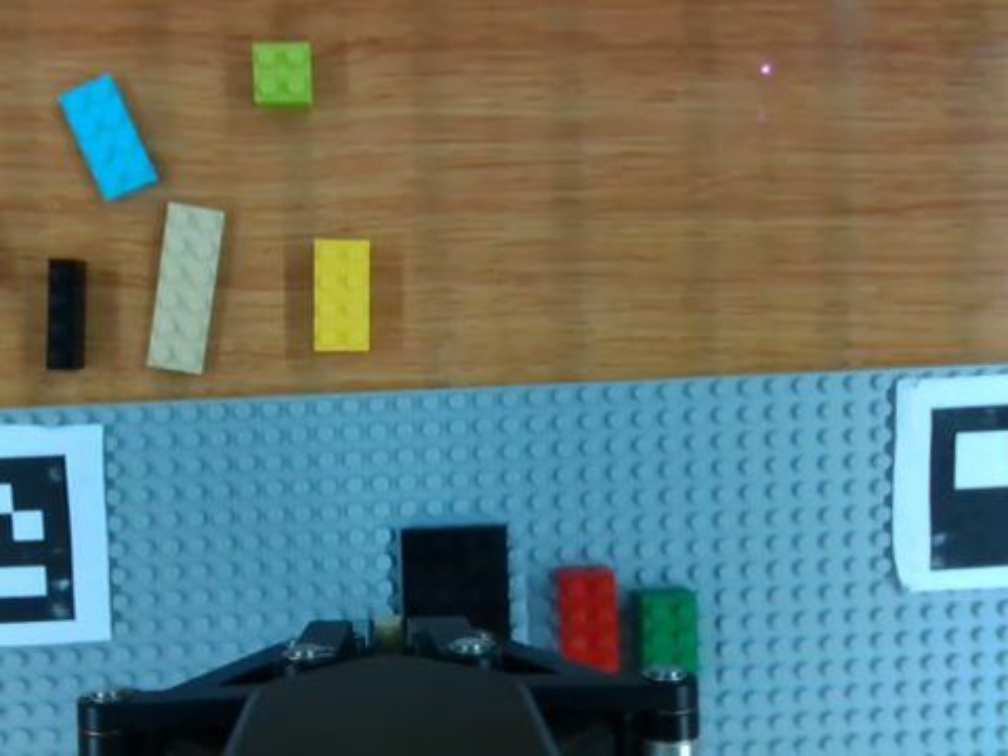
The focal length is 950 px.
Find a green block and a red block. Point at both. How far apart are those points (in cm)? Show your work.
Green block: pixel (282, 59), depth ≈ 26.6 cm
Red block: pixel (589, 616), depth ≈ 27.9 cm
Gap across the image ≈ 18.2 cm
Depth gap = 27.9 − 26.6 = 1.3 cm
Straight-line distance = √(gap across the image² + depth gap²) = √(18.2² + 1.3²) = 18.2 cm
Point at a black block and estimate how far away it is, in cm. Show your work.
Pixel: (454, 557)
Edge pixels: (404, 581), (507, 581)
Span in the image = 507 − 404 = 103 px
Physical span ≈ 3.0 cm
Depth = focal length × physical span ÷ span in the image = 950 × 3.0 ÷ 103 = 27.7 cm
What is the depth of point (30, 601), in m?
0.285
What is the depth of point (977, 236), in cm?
28.5
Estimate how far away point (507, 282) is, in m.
0.283
